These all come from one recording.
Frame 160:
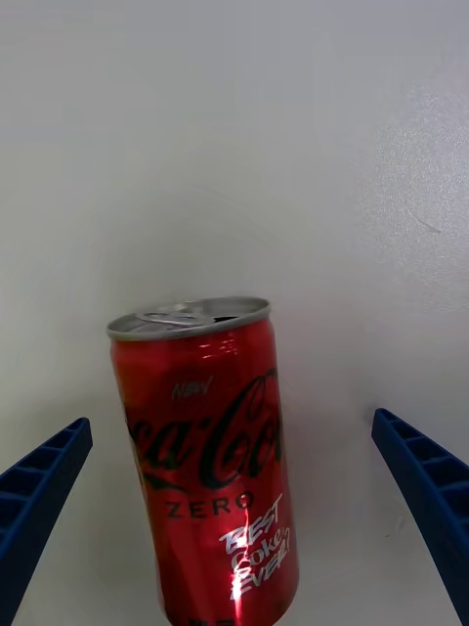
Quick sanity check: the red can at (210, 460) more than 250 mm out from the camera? nope
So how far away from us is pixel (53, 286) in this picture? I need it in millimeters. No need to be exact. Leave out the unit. 167
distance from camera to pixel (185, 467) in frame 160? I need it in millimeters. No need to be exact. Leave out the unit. 106
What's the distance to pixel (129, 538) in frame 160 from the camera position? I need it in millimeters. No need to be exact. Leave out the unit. 186
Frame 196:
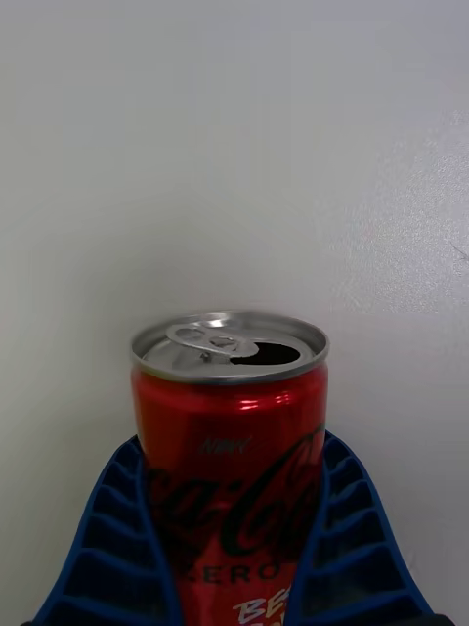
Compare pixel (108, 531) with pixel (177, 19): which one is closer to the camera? pixel (108, 531)
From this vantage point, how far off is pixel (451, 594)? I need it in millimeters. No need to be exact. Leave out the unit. 139
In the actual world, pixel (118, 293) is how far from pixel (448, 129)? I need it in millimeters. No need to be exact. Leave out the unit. 130
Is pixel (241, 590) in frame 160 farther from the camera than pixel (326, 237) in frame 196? nope
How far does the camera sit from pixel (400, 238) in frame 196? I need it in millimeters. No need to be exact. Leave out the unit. 129
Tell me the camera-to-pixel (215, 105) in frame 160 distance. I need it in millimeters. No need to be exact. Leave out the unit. 135
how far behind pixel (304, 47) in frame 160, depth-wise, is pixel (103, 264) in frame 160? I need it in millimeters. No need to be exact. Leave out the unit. 34
